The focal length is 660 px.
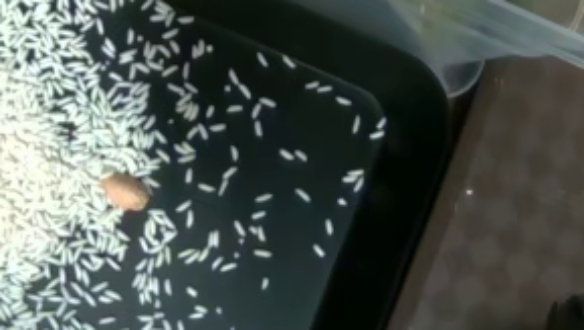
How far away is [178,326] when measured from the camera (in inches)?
10.19

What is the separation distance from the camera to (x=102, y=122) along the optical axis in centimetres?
25.1

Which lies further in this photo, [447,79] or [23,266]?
[447,79]

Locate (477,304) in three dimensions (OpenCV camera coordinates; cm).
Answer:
(7.7, 5.8, 28.5)

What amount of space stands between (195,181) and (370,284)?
0.079m

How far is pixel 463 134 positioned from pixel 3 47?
0.190 meters

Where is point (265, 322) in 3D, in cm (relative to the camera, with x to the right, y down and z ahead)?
(-1.1, 6.2, 26.6)

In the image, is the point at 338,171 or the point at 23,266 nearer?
the point at 23,266

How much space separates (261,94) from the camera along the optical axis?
26.3cm

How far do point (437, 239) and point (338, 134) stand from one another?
61 millimetres

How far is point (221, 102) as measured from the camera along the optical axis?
0.260 m

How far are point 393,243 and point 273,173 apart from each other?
54 millimetres

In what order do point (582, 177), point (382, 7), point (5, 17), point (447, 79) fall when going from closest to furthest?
1. point (382, 7)
2. point (5, 17)
3. point (447, 79)
4. point (582, 177)

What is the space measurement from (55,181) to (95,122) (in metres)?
0.027

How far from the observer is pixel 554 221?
0.957 feet

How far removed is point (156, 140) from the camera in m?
0.255

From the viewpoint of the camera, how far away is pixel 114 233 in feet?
0.829

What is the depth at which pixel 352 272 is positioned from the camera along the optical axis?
0.880 feet

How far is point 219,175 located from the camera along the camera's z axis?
0.261 meters

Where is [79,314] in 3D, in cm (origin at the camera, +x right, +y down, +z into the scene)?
(-8.1, 5.6, 25.1)

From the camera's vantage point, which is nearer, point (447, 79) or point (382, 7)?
point (382, 7)

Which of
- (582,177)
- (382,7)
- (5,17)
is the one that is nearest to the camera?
(382,7)

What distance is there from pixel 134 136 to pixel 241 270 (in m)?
0.067
